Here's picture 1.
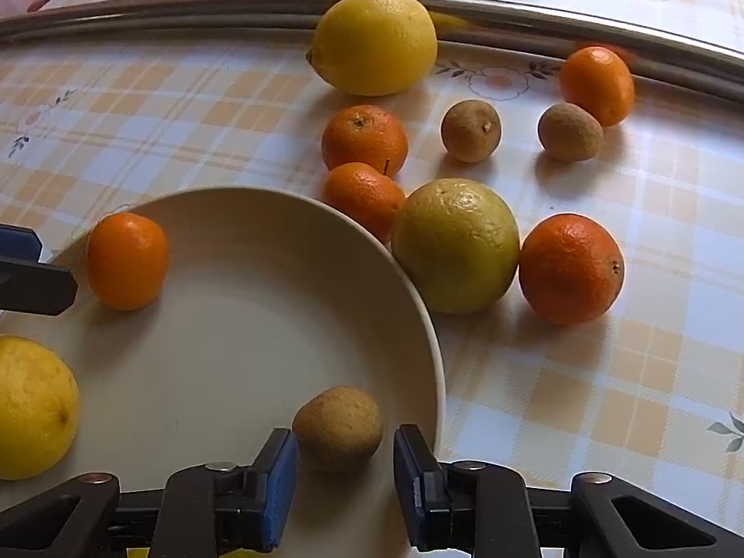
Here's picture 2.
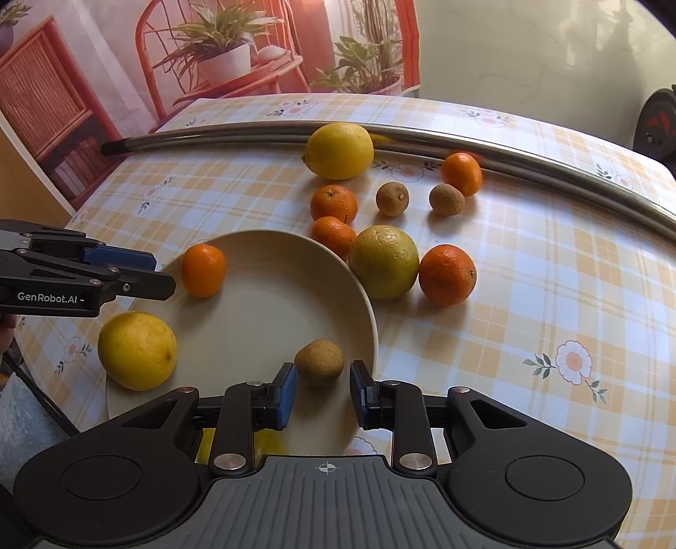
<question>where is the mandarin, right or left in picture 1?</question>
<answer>left</answer>
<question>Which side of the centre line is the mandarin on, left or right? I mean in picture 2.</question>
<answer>left</answer>
